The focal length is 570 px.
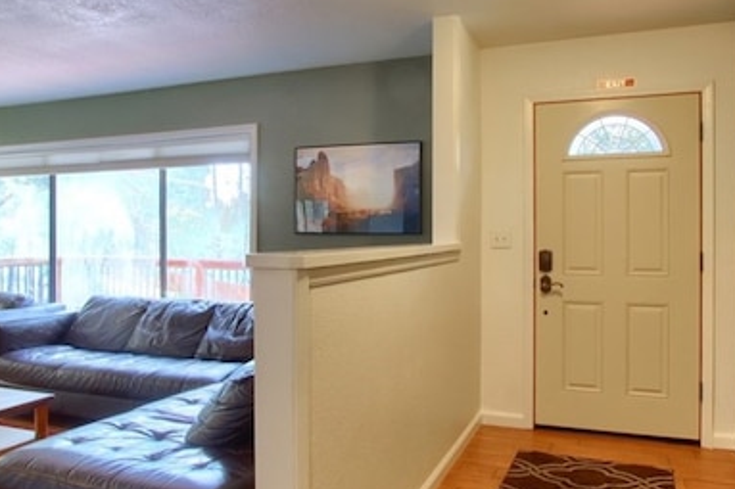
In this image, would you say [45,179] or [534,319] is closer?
[534,319]

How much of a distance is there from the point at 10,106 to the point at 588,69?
5024 millimetres

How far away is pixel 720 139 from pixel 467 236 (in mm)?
1534

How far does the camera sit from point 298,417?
157cm

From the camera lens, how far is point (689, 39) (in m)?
3.17

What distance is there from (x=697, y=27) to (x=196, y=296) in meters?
4.02

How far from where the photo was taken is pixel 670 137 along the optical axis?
10.7ft

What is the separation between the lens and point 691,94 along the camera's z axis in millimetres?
3196

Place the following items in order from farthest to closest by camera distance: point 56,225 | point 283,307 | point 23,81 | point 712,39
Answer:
point 56,225 > point 23,81 > point 712,39 > point 283,307

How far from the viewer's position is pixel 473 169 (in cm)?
342

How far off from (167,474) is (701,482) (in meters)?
2.52

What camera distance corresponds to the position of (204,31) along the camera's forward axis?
3.31 metres

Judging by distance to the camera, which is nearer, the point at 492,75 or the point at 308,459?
the point at 308,459

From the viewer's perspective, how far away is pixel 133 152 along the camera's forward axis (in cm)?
484

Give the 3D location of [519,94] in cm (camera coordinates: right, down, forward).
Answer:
(97, -95, 354)

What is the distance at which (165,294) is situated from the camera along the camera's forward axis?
4838 mm

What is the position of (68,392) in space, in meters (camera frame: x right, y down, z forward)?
(-1.91, 0.94, 3.74)

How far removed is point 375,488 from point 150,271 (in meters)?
3.43

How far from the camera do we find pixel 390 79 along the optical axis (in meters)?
3.89

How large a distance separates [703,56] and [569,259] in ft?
4.56

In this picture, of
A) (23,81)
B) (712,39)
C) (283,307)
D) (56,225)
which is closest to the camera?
(283,307)

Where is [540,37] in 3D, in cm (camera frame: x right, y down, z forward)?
(105, -126, 338)

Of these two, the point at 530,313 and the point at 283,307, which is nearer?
the point at 283,307
